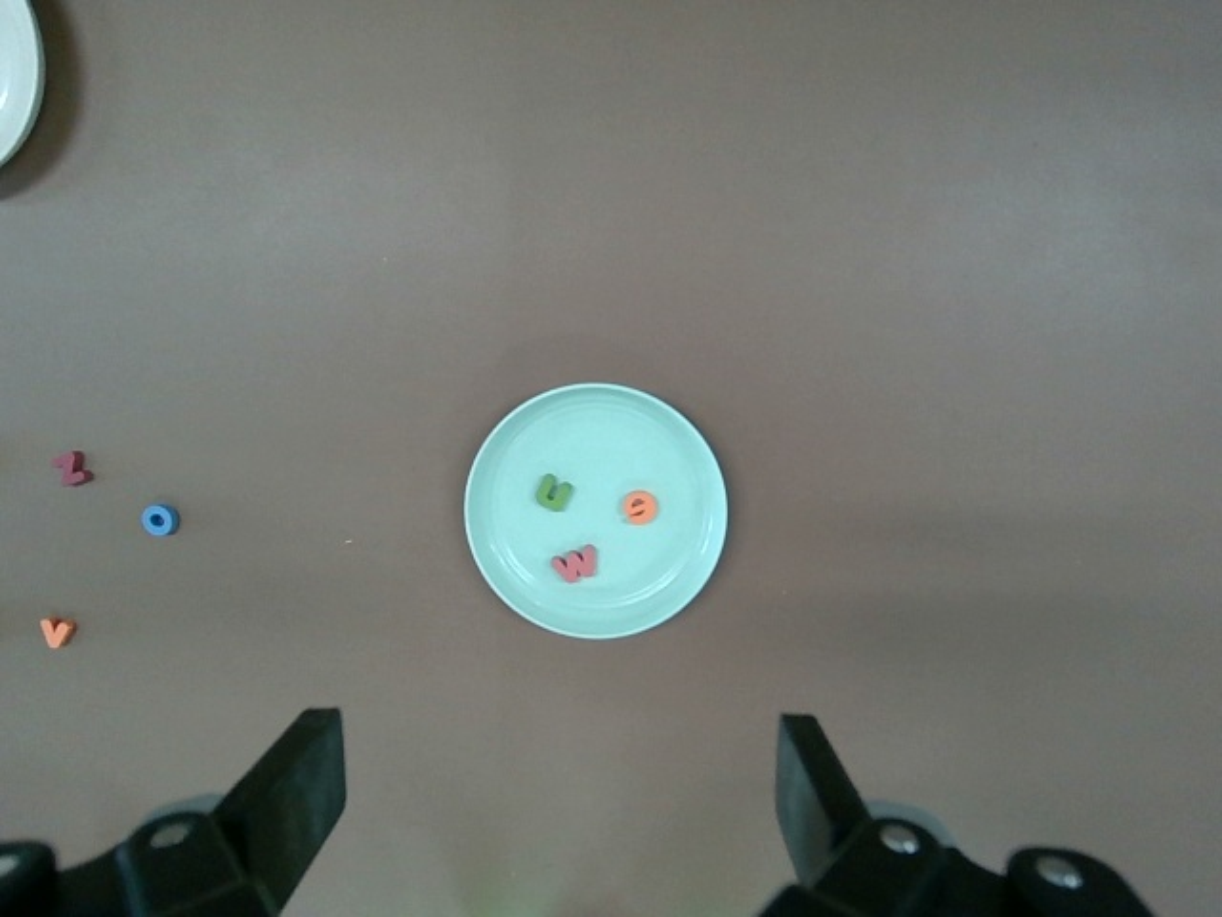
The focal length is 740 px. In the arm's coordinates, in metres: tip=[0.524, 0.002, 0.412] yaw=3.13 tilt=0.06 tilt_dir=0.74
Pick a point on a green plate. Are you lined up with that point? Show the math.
Green plate: at (673, 575)
Going straight down, the gripper lands at: (619, 456)
Error right in the image ≈ 0.041 m
Error up in the image ≈ -0.094 m
Image right, in the arm's axes = (cos(yaw), sin(yaw)) = (cos(3.13), sin(3.13)) = (-1.000, 0.012)
Image up, in the arm's axes = (-sin(yaw), cos(yaw)) = (-0.012, -1.000)
Move = error right × image right + error up × image up = 0.041 × (-1.000, 0.012) + (-0.094) × (-0.012, -1.000) = (-0.040, 0.094) m
New position = tip + move = (0.524, 0.002) + (-0.040, 0.094) = (0.484, 0.096) m
Distance to move = √((-0.040)² + 0.094²) = 0.102 m
Lined up (within 0.02 m)? 0.102 ≥ 0.02, so no
